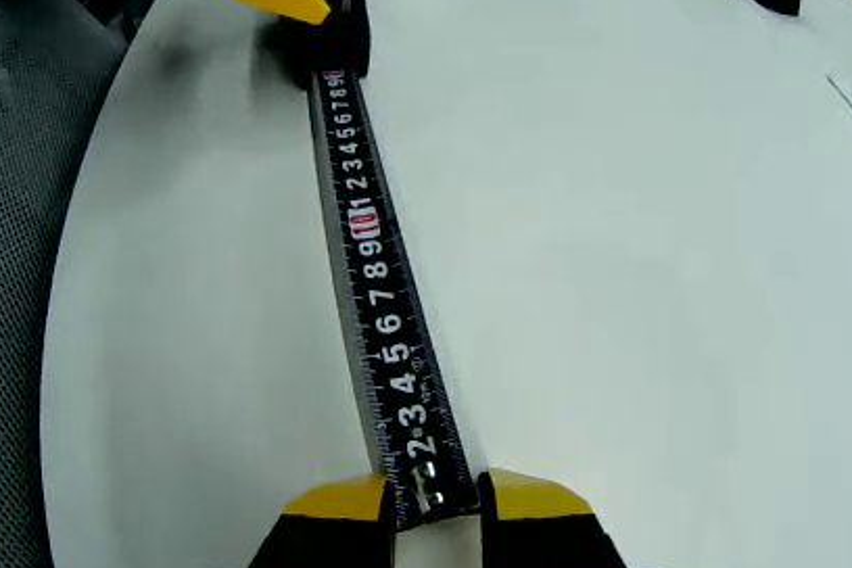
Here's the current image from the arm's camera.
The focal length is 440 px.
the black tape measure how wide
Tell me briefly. The width across the black tape measure works out to 2.6 cm.
